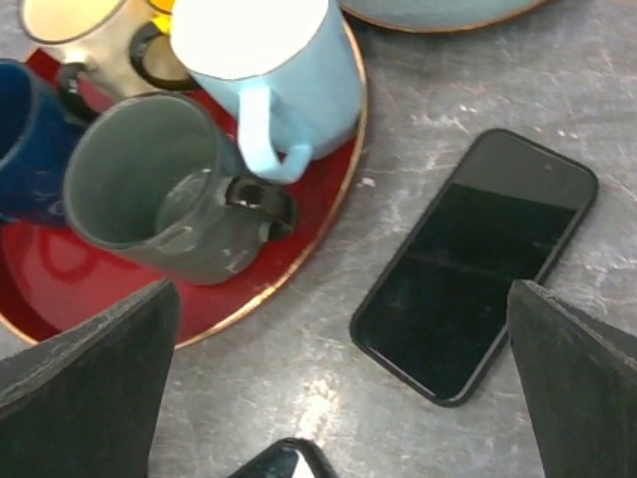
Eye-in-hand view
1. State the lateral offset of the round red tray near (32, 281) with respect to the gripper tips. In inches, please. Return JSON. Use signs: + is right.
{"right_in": -8}
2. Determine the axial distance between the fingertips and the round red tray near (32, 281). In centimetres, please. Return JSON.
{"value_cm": 14}
